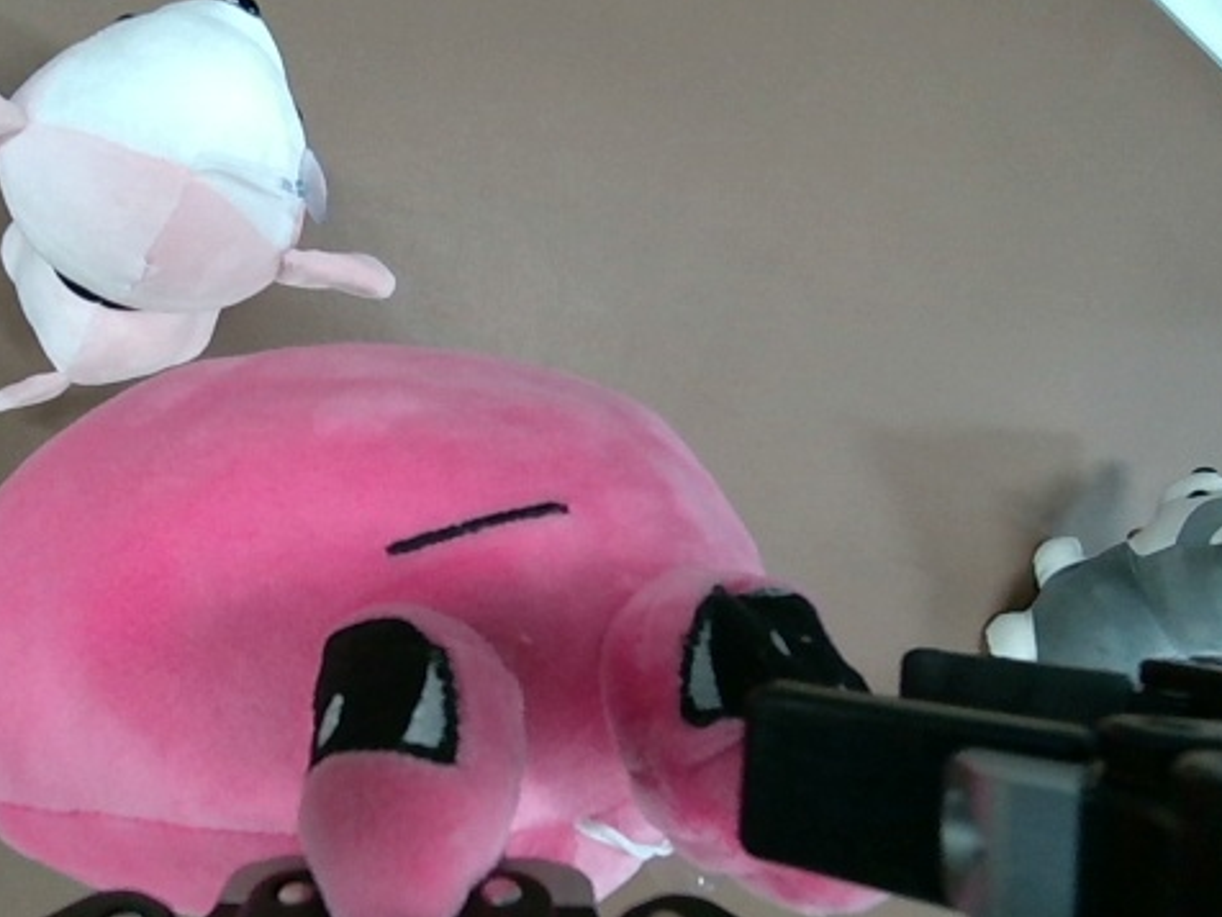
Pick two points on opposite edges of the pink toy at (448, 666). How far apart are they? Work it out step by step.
True span ~ 14.5 cm
Opposite edges: (8, 842), (754, 544)
Span in the image = sqrt((754 - 8)**2 + (842 - 544)**2) = 803 px
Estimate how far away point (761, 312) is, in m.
0.612
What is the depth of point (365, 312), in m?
0.514
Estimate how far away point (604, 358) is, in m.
0.574
